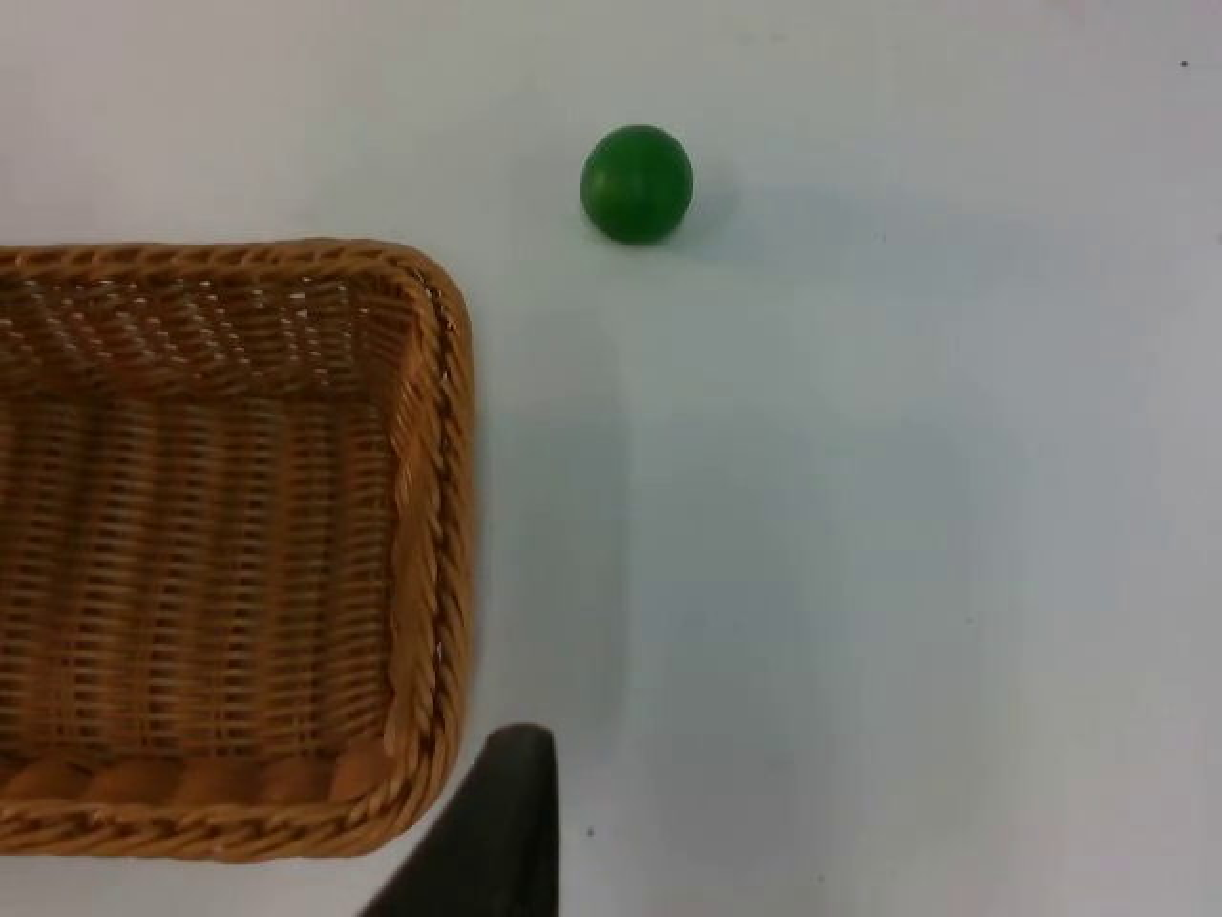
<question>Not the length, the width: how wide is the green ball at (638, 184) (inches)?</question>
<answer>1.7 inches.</answer>
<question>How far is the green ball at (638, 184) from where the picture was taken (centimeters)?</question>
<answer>43.1 centimeters.</answer>
